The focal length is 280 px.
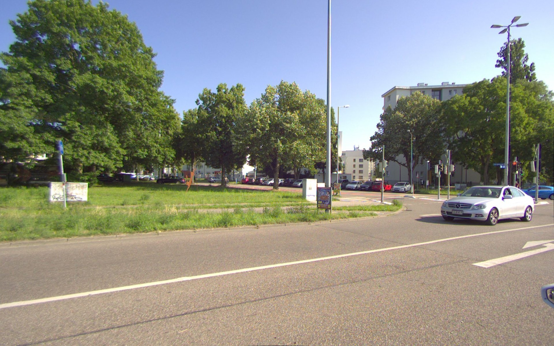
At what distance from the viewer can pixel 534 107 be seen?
40.4 meters

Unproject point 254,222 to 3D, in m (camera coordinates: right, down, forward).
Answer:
(-0.81, 1.49, 9.35)

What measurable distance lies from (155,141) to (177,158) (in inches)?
481

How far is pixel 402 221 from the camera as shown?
10.5 meters

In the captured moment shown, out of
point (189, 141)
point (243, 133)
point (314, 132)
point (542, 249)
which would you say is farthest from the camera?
point (189, 141)

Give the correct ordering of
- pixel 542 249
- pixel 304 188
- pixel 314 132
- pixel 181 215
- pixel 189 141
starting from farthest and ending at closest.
pixel 189 141 > pixel 314 132 > pixel 304 188 > pixel 181 215 > pixel 542 249

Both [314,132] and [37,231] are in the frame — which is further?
[314,132]

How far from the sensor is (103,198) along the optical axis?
1671cm

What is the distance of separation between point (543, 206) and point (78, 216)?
2405cm

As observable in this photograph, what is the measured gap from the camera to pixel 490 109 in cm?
4242

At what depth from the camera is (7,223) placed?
7.65 metres

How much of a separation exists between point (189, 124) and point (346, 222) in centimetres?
3376

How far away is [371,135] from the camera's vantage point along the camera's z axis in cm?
5786

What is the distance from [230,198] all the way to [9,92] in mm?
26102

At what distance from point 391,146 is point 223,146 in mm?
30887

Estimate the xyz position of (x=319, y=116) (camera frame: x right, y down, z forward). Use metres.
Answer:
(4.17, -5.79, 29.08)

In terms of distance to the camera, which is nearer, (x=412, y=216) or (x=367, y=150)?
(x=412, y=216)

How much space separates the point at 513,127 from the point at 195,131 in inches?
1648

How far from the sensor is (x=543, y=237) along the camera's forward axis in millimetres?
7599

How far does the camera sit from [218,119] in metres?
39.4

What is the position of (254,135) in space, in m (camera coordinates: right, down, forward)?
(-2.71, -4.08, 30.77)

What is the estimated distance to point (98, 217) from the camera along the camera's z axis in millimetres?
8058

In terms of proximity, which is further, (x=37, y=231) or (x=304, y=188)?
(x=304, y=188)
